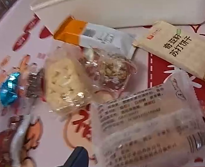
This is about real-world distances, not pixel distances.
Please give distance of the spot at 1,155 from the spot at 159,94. 24.6 centimeters
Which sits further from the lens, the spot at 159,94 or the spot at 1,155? the spot at 1,155
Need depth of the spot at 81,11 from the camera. 28.1 centimeters
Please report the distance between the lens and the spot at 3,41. 48.7 centimeters
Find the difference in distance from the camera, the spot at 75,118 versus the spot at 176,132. 9.5 centimeters
